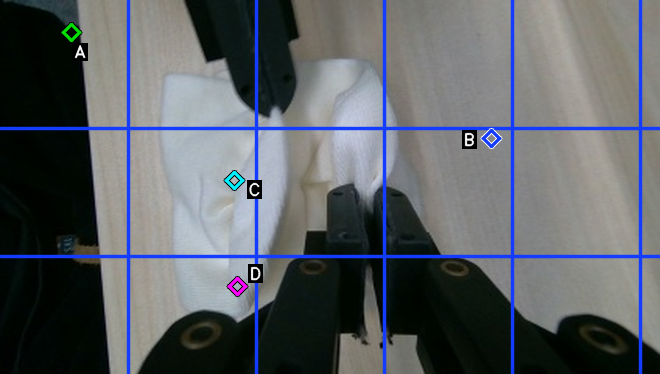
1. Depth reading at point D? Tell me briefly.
3.3 inches from the camera.
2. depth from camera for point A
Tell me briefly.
Approximately 9.4 inches.
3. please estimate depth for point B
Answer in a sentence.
It's 5.2 inches away.
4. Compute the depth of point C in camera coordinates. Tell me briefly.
4.0 inches.
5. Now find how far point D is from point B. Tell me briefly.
About 4.3 inches.
